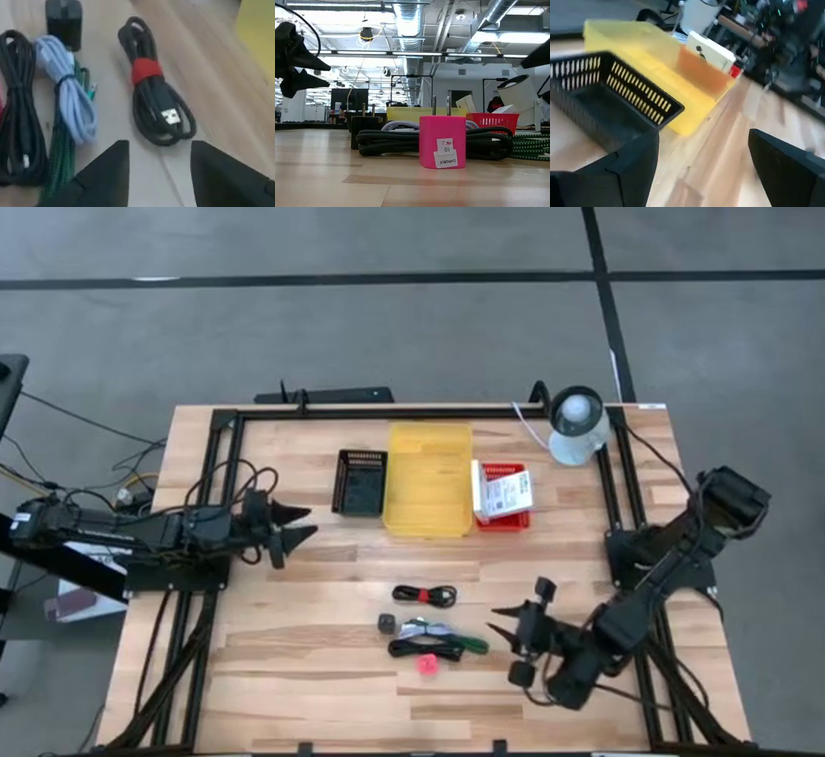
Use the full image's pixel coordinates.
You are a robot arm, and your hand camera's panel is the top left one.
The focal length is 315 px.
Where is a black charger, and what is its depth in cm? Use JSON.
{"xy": [64, 18], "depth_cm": 27.0}
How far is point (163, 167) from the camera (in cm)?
23.3
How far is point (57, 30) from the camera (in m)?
0.28
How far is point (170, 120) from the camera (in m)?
0.24
